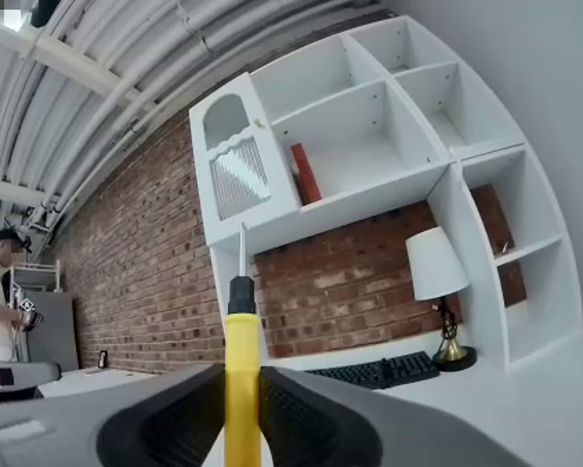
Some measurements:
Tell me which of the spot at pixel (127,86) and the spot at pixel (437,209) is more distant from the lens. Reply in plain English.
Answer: The spot at pixel (127,86).
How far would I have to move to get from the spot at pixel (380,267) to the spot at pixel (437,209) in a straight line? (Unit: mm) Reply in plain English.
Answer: Looks like 270 millimetres.
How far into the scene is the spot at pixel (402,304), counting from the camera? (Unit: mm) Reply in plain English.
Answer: 693 millimetres or so.
